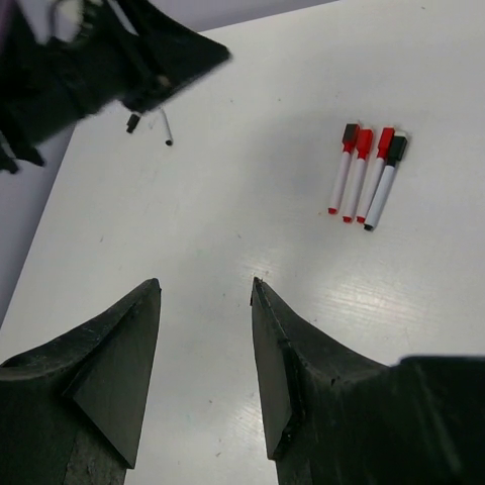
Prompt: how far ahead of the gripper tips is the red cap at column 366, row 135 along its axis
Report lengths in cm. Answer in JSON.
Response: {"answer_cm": 28.8}

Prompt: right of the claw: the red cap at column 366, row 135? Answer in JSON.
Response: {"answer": true}

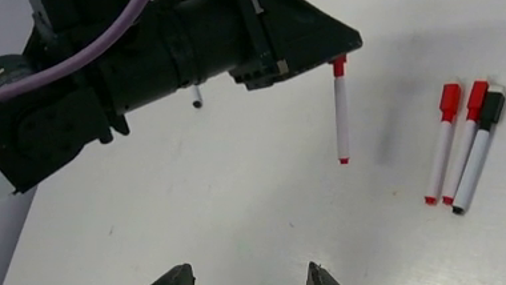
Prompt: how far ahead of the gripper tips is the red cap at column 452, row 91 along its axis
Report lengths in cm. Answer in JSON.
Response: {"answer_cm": 28.7}

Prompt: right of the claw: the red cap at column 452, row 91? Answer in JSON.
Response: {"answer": true}

